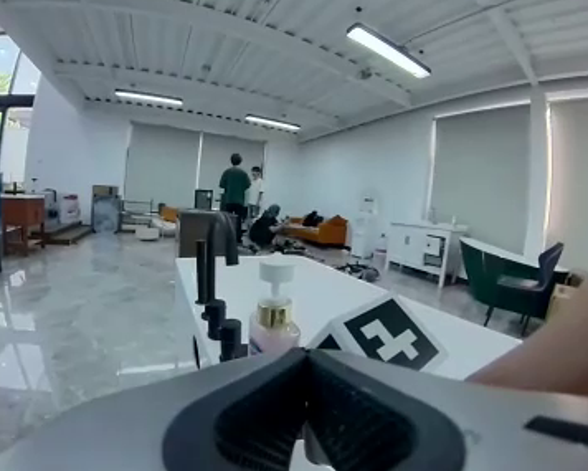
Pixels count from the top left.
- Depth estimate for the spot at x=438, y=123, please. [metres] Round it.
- ~3.6 metres
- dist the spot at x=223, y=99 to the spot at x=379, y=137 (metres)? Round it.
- ~3.1 metres
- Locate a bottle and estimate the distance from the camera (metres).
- x=275, y=308, 0.3 metres
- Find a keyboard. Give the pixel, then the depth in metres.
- No keyboard in view, so I can't say.
